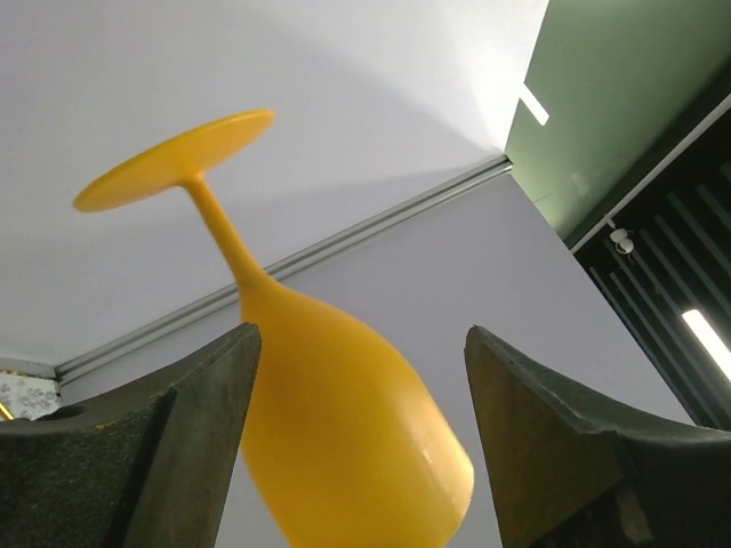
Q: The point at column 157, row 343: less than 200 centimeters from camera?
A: Yes.
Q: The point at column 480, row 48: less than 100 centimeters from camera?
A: Yes.
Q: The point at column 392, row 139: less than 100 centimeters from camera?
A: Yes.
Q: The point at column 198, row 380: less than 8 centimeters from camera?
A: No.
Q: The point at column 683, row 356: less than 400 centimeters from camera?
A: Yes.
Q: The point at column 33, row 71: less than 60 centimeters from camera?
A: Yes.
